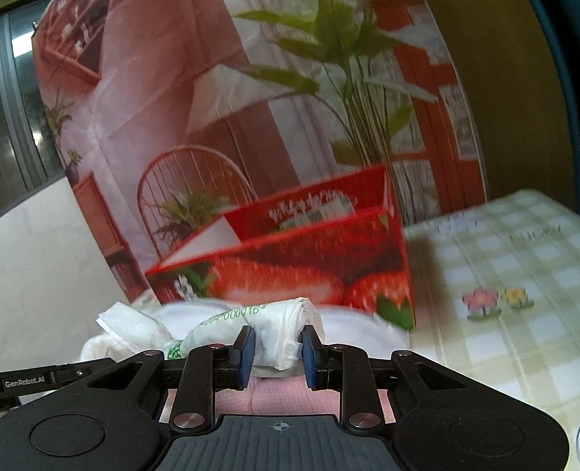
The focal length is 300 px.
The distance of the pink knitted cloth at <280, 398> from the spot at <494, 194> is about 55.5 centimetres.
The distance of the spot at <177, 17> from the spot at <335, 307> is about 72.9 centimetres.
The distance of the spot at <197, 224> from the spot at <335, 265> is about 59.4 centimetres.
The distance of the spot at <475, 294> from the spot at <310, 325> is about 23.6 centimetres.
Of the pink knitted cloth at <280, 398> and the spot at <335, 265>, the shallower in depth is the pink knitted cloth at <280, 398>.
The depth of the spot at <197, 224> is 77.5 centimetres.
